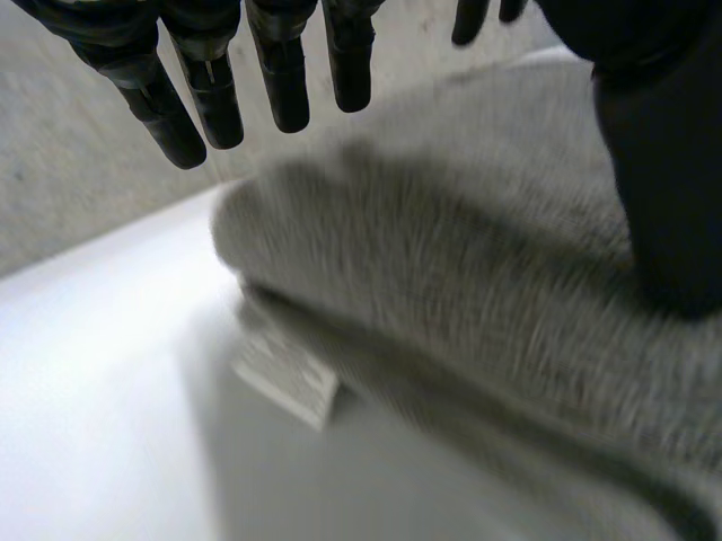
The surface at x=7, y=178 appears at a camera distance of 50.9 centimetres.
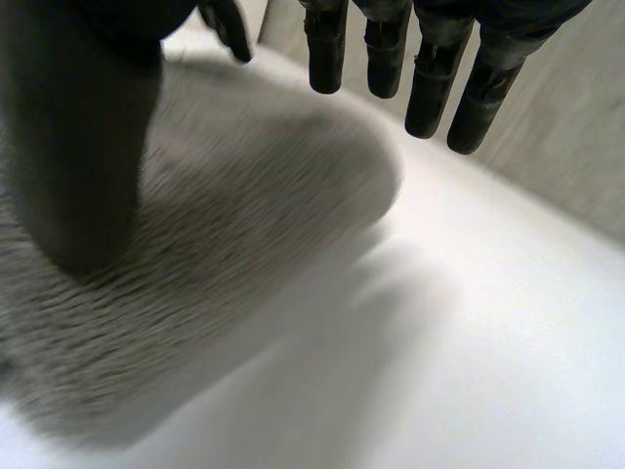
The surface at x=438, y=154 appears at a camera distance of 56.3 centimetres.
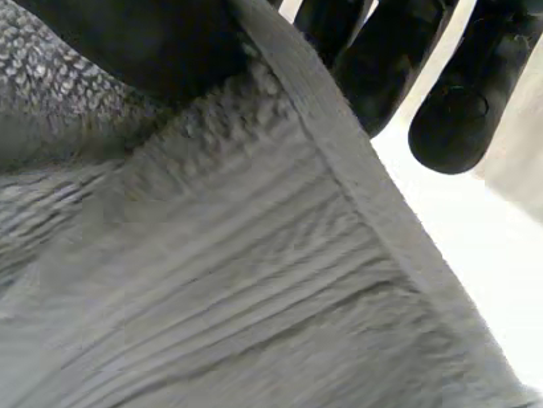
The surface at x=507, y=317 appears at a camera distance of 38.2 centimetres.
